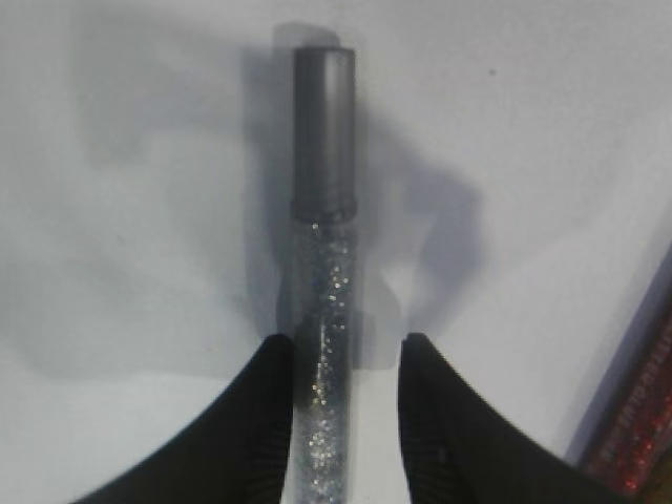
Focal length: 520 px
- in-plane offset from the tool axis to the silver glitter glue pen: 1 centimeter left, 3 centimeters up
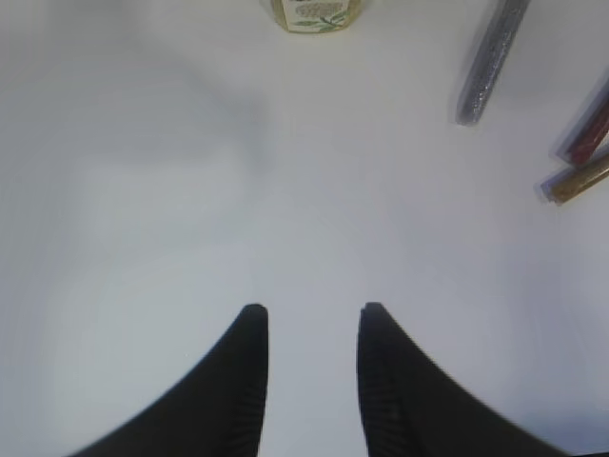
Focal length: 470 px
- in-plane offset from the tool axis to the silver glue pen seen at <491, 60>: 12 centimeters right, 6 centimeters up
